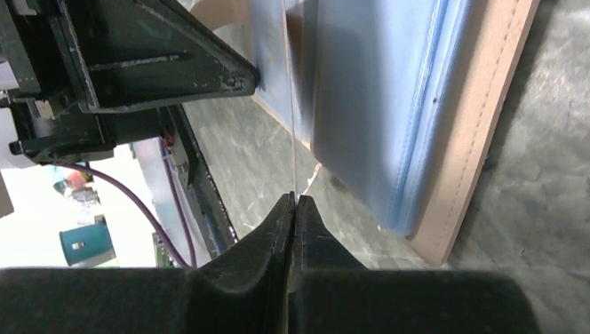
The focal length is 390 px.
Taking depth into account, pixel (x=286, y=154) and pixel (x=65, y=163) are 300mm apart.
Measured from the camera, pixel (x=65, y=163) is 411mm away.
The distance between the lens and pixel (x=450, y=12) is 94mm.
